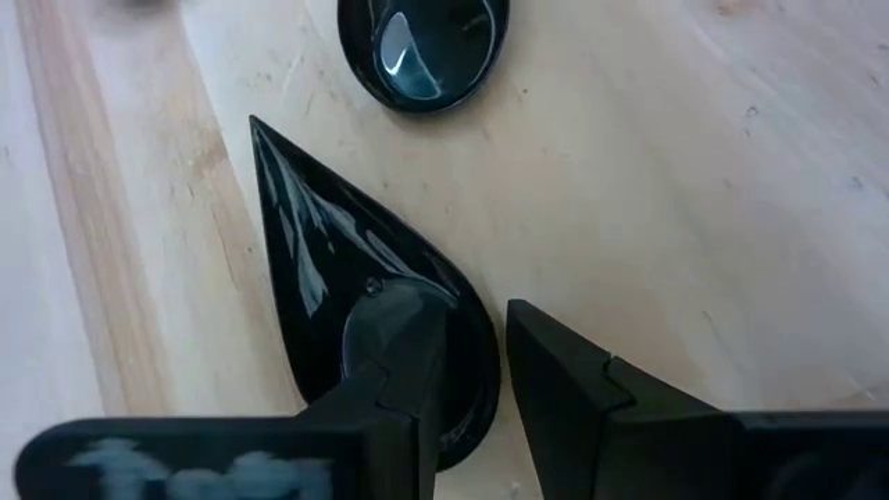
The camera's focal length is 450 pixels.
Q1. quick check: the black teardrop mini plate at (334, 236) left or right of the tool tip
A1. left

